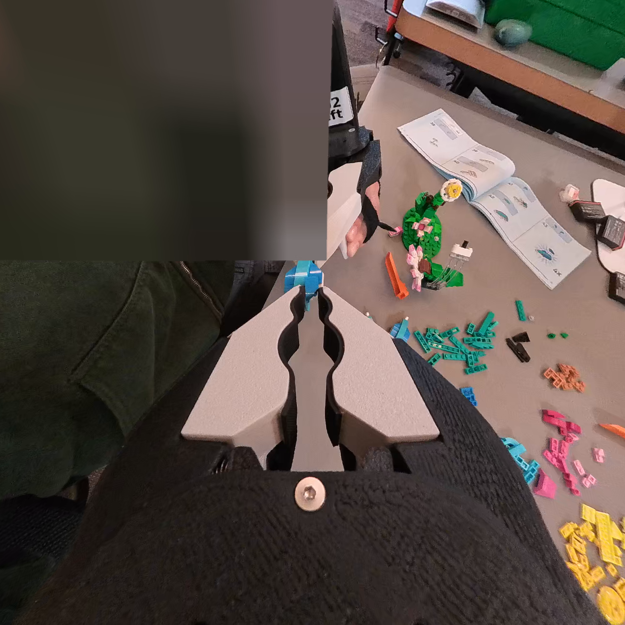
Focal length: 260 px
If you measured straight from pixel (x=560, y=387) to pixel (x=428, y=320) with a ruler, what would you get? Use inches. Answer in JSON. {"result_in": 8.1}
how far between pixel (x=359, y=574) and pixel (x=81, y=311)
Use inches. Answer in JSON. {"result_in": 8.9}
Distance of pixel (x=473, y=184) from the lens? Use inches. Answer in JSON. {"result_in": 17.3}
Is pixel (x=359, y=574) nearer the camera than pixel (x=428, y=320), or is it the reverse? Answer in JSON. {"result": "pixel (x=359, y=574)"}
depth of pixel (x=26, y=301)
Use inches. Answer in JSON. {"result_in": 6.2}
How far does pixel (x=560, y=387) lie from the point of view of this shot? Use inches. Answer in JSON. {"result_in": 14.5}
